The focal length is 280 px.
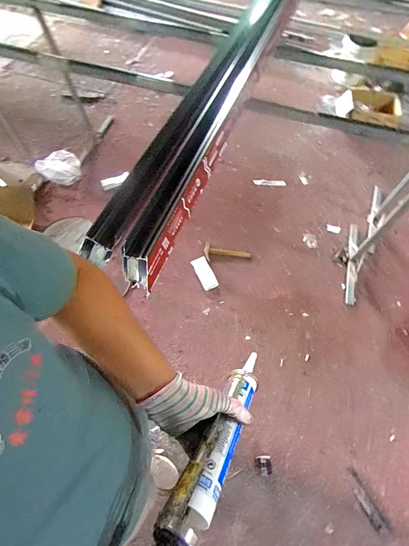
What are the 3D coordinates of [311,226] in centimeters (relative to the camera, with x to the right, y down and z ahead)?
(75.0, -32.8, 197.1)

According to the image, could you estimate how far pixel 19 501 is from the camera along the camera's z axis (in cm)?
19.0

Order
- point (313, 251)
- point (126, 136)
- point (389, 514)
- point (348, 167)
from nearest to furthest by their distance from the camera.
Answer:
point (389, 514)
point (313, 251)
point (348, 167)
point (126, 136)

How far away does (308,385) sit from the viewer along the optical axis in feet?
4.803

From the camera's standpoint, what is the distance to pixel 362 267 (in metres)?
1.786

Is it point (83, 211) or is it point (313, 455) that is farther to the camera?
point (83, 211)

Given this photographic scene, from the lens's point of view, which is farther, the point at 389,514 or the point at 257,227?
the point at 257,227

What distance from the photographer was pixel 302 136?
89.99 inches

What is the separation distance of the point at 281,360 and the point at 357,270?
0.787 metres

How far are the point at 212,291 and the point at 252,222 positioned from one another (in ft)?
1.975

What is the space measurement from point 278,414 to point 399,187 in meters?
1.510

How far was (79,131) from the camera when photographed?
2.442 metres

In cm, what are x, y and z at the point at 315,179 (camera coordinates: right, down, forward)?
(86.8, -73.0, 218.9)

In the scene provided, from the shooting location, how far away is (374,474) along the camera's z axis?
1.323m

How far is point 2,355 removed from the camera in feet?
0.627

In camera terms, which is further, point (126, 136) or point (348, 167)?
point (126, 136)

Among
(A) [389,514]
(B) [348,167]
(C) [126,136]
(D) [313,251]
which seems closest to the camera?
(A) [389,514]

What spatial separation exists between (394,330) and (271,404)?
0.880 meters

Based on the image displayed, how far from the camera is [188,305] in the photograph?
1682 mm

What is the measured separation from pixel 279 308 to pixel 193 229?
2.432 ft

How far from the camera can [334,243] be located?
74.44 inches

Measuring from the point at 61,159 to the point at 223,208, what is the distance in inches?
49.40

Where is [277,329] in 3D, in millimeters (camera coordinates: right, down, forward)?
(420, 322, 1608)
